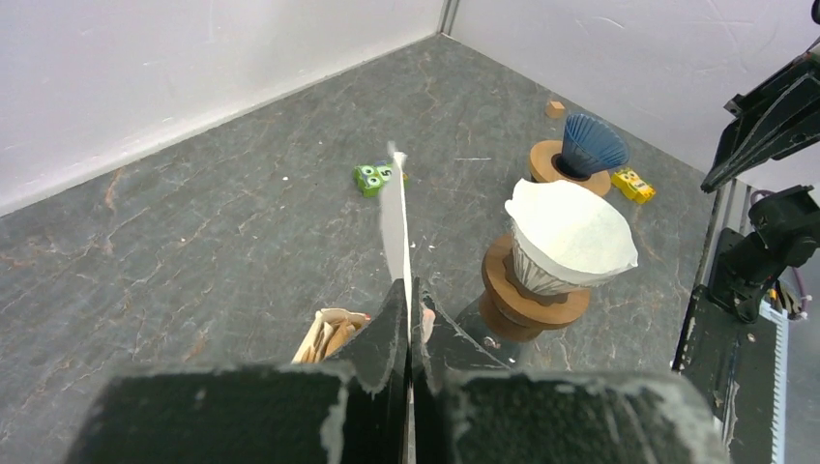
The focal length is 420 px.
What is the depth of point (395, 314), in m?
0.10
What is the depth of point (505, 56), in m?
1.00
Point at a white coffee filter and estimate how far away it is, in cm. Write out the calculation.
Position in the image: (573, 236)
Endpoints: (508, 200), (631, 268)
Span in pixels = sqrt((631 - 508)^2 + (268 - 200)^2) = 141 px
Physical span: about 10.6 cm
Distance from the camera = focal length * physical span / span in pixels = 420 * 10.6 / 141 = 31.6 cm
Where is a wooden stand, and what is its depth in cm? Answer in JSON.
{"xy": [544, 152], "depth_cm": 59.5}
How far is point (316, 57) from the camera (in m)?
0.76
